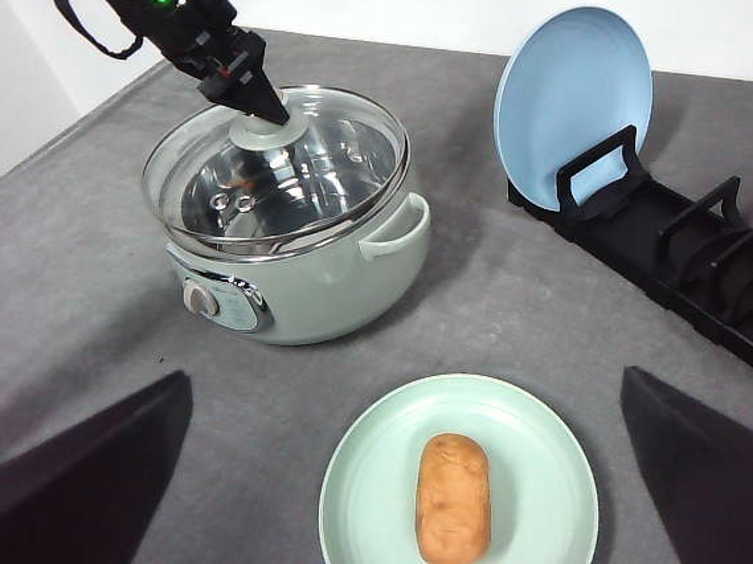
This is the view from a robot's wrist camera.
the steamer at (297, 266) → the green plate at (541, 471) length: 9.7in
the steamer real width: 8.5in
